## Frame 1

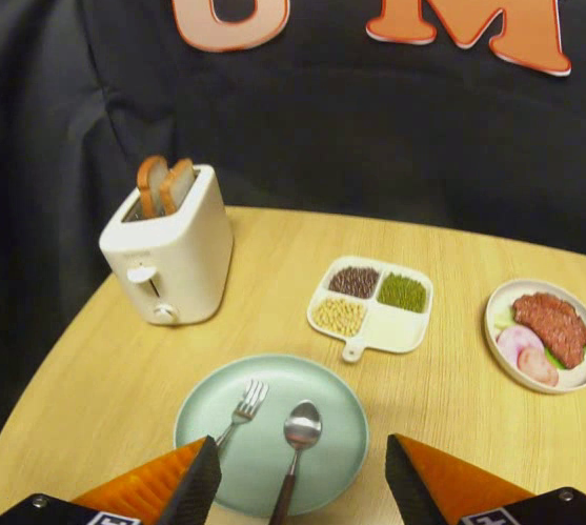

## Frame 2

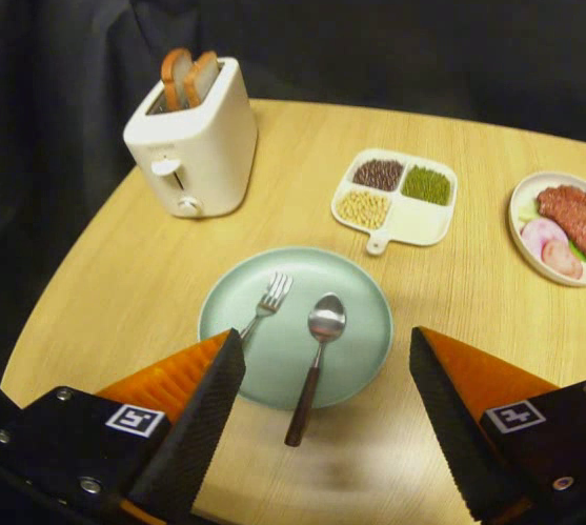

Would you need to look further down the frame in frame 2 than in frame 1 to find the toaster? No.
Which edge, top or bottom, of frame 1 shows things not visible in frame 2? Top.
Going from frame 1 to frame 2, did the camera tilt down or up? Down.
